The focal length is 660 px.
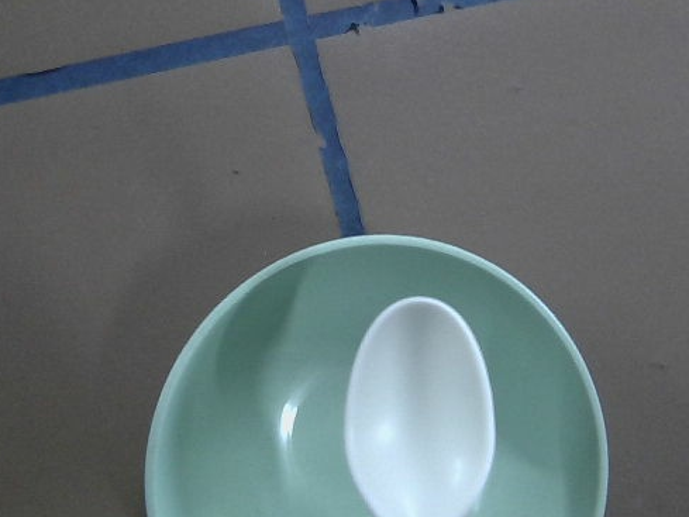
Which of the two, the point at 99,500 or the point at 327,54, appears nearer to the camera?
the point at 99,500

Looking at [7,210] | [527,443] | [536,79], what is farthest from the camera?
[536,79]

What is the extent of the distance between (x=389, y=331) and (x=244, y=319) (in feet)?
0.180

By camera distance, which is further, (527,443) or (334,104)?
(334,104)

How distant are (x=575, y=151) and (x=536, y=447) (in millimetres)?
120

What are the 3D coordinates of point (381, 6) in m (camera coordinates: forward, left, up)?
(0.263, -0.015, 0.099)

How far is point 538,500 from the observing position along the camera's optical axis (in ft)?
0.694

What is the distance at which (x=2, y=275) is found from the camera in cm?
23.8

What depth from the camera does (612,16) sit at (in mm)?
271

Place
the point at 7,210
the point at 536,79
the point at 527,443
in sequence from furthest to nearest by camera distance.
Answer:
1. the point at 536,79
2. the point at 7,210
3. the point at 527,443

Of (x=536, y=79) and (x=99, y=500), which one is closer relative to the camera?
(x=99, y=500)

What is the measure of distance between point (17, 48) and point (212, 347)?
141mm

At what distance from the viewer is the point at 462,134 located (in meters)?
0.259

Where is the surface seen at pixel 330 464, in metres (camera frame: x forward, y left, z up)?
(0.230, 0.005, -0.073)

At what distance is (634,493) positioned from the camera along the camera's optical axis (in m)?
0.247

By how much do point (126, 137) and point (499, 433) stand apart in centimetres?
17.2

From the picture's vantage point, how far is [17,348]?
0.771 ft

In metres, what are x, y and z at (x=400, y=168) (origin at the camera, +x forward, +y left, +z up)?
(0.255, -0.022, 0.035)

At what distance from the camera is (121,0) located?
0.254 meters

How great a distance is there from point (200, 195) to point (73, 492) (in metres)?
0.114

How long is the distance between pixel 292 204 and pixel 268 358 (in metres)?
0.061

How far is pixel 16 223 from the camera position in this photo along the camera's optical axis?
0.789ft

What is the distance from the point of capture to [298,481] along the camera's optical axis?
0.745 feet
